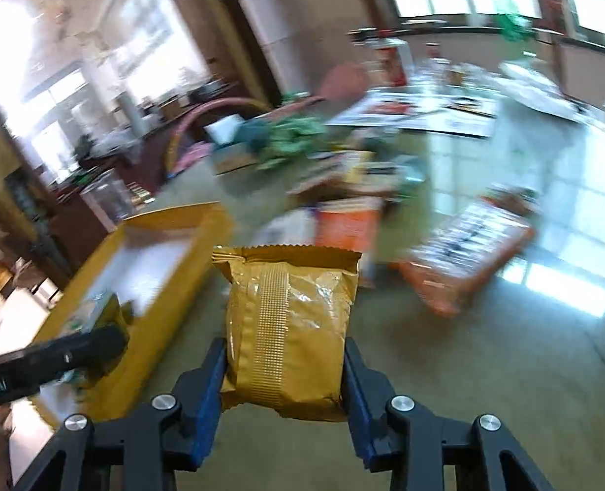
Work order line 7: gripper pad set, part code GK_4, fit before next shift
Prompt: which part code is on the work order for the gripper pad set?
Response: GK_4

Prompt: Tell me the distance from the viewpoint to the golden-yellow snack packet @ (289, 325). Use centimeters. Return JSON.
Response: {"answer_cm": 10.5}

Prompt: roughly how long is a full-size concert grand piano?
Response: A concert grand is about 2.7 metres long.

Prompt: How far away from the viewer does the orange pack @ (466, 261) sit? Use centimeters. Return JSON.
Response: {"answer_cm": 20.8}

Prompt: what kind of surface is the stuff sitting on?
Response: a shiny, reflective tabletop

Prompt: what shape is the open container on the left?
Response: It's a shallow rectangular box.

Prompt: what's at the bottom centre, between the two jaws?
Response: a sealed golden-yellow packet

